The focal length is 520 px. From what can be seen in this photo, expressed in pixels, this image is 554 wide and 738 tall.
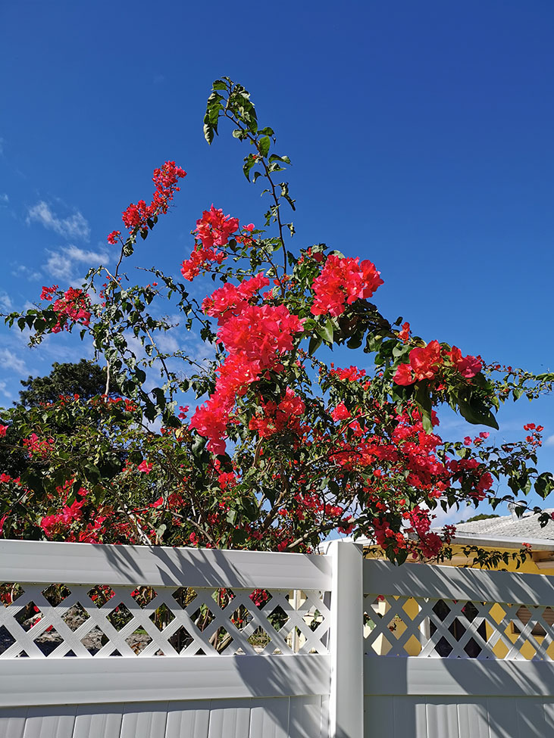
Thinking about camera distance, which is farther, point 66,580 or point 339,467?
point 339,467

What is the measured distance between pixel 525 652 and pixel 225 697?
19.4ft

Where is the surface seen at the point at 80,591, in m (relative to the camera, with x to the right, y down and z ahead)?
(-0.69, 0.78, 1.83)

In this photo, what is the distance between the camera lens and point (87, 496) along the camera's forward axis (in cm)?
312

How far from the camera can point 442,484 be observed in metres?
2.91

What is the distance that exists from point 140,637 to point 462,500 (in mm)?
4325

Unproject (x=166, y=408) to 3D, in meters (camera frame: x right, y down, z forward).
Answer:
(-0.47, 0.17, 2.21)

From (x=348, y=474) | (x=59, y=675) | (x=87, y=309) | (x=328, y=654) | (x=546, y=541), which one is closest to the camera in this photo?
(x=59, y=675)

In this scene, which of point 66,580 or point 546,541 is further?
point 546,541

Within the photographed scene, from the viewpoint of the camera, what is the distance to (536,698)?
2309mm

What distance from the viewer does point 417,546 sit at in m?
3.52

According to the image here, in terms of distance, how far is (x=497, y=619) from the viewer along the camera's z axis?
7328mm

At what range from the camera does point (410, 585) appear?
2223mm

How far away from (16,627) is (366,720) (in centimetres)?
134

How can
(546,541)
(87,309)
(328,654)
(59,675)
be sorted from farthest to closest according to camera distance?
(546,541) > (87,309) > (328,654) > (59,675)

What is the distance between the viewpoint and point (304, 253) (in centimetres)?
244

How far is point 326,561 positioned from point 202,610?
82 centimetres

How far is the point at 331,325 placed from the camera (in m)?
1.71

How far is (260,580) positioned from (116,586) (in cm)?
53

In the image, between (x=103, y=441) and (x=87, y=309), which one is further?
(x=87, y=309)

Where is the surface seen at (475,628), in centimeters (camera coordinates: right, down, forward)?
(88, 115, 232)

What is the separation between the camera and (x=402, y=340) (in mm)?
1716

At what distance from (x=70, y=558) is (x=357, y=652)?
3.78 ft
